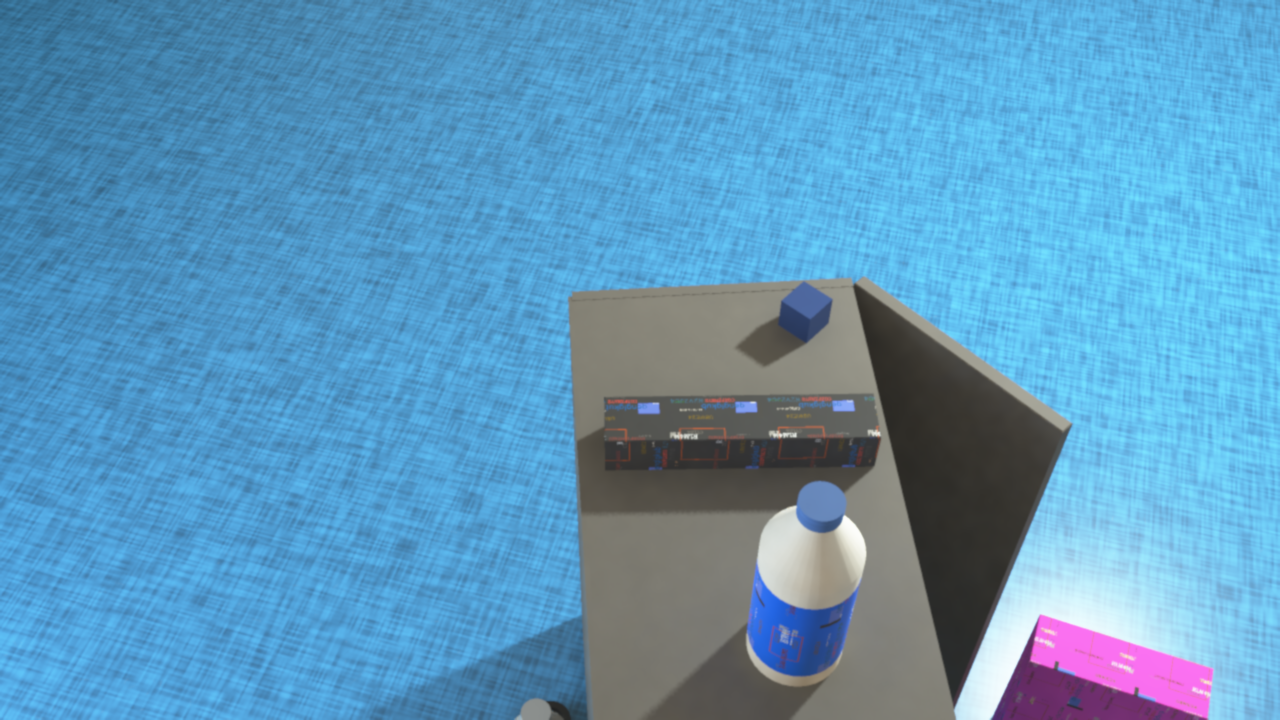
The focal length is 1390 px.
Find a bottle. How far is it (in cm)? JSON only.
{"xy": [805, 588], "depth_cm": 87.8}
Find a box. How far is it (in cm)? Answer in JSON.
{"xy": [741, 431], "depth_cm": 107.0}
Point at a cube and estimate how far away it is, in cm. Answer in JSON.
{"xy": [805, 312], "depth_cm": 116.0}
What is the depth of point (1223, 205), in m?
2.107
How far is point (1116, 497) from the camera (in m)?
1.761
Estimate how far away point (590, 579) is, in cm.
102.9
